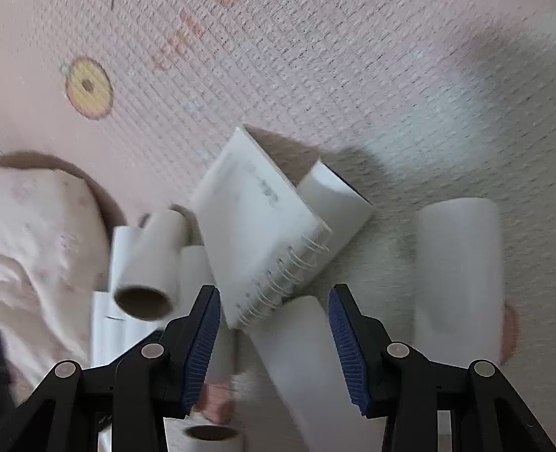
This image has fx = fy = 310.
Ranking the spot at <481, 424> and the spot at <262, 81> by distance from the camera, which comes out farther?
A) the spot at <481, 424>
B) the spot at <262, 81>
B
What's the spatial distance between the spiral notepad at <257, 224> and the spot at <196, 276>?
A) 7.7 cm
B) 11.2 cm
A
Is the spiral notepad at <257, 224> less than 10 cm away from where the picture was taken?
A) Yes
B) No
B
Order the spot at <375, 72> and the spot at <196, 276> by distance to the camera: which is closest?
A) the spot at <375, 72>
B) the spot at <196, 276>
A
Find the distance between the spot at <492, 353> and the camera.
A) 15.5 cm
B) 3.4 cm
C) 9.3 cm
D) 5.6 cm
C
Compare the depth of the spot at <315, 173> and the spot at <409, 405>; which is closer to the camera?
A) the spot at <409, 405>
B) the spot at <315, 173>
A
